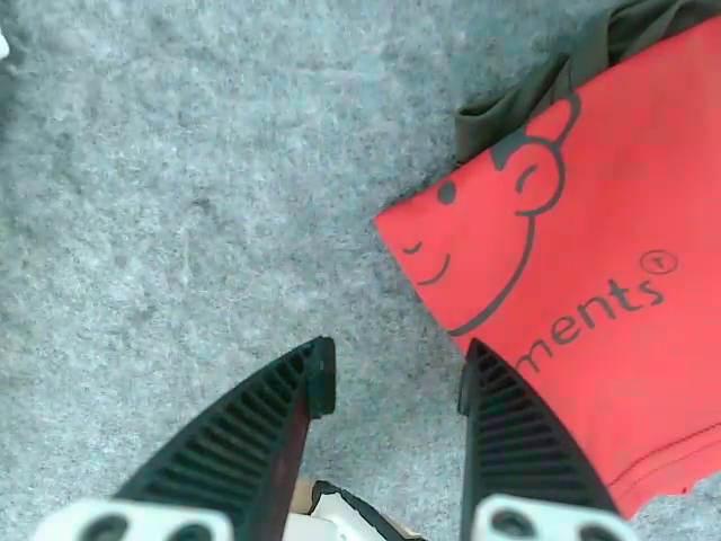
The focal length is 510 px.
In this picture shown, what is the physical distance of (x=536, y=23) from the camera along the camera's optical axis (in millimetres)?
187

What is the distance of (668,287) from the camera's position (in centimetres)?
18.4

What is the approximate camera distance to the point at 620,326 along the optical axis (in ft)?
0.652

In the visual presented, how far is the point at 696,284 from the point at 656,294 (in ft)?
0.043

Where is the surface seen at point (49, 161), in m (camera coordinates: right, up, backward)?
(-0.131, 0.045, -0.207)

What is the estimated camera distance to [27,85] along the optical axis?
19.6cm

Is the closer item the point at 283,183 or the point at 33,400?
the point at 283,183

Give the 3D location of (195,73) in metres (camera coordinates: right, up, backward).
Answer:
(-0.067, 0.075, -0.194)

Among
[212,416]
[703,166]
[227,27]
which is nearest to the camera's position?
[212,416]

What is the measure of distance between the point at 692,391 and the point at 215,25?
23.0 cm

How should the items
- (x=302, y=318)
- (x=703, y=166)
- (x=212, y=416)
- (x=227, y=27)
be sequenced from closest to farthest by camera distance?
(x=212, y=416) < (x=703, y=166) < (x=227, y=27) < (x=302, y=318)

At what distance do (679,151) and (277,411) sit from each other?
14.5 cm

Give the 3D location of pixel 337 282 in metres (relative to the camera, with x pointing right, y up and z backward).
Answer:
(-0.015, -0.005, -0.226)

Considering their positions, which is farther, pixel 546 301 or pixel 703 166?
pixel 546 301

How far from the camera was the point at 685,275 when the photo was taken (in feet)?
0.591

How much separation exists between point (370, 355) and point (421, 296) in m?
0.052

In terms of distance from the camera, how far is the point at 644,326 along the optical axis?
19.5 cm

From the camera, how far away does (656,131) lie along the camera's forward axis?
0.159 metres

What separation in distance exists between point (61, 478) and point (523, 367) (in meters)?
0.248

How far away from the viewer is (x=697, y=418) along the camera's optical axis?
20.4cm

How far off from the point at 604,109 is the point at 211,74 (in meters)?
0.140

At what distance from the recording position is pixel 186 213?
0.704 feet

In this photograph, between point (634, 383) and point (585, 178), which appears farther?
point (634, 383)
